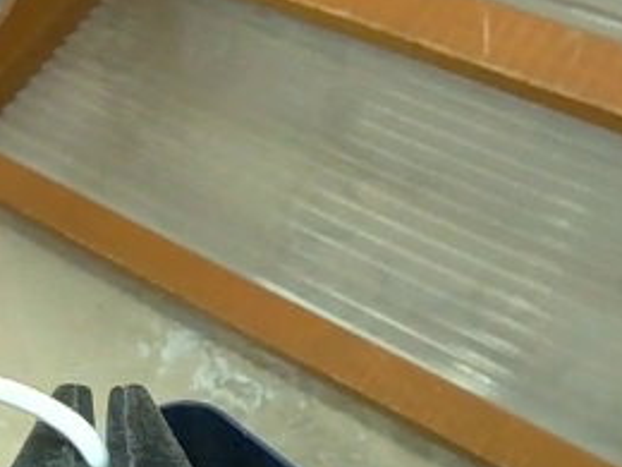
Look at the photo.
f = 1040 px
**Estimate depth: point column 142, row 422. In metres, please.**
0.120 m.

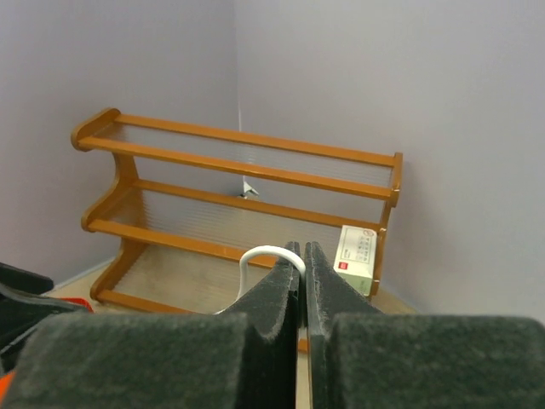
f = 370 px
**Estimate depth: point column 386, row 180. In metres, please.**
0.544 m.

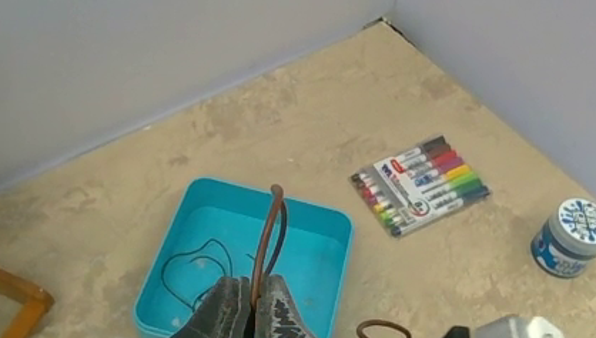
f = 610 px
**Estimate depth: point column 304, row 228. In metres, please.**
0.695 m.

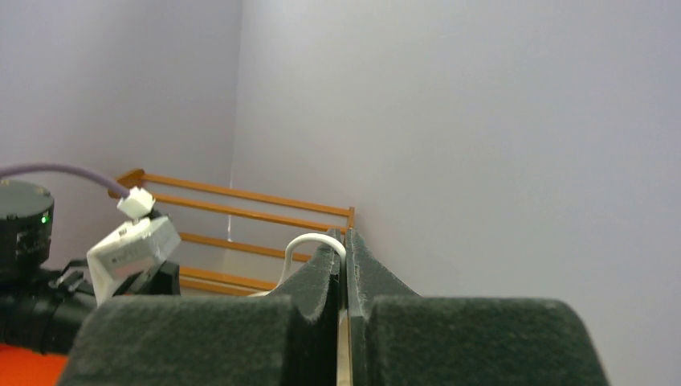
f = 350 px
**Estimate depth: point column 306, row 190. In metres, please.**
0.880 m.

